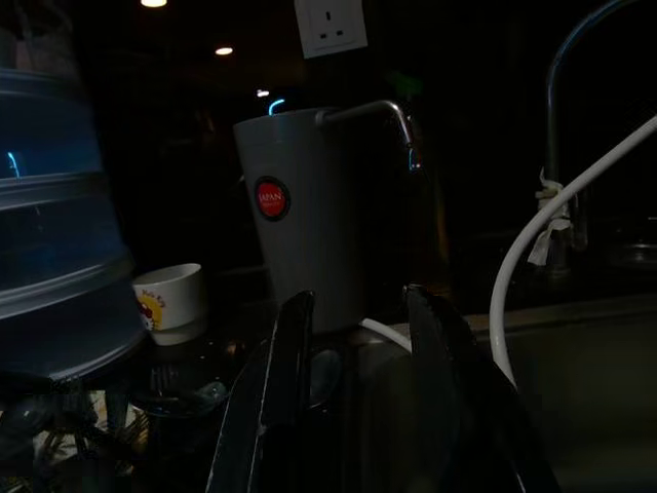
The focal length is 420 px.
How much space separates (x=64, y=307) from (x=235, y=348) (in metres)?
0.203

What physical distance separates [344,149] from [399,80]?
0.396ft

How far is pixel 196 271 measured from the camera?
1.652 ft

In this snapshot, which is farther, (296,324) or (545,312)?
(545,312)

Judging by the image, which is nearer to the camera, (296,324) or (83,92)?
(296,324)

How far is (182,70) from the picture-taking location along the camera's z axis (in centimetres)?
53.6

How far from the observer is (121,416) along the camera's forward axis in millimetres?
307

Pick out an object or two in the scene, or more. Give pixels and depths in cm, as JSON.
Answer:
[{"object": "white socket", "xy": [329, 25], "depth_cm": 51.3}]

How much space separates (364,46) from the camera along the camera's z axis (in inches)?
20.39

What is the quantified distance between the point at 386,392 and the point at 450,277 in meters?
0.165

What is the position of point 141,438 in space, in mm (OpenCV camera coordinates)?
(-131, 139, 288)

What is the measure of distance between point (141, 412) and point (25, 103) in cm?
32.6

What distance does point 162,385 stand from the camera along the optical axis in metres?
0.379

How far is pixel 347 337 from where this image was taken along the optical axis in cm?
47.2

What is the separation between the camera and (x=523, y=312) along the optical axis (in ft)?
1.558

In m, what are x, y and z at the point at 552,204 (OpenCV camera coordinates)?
(0.205, -0.031, 0.386)

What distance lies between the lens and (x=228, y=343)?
476 mm

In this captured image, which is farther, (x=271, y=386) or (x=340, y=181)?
(x=340, y=181)
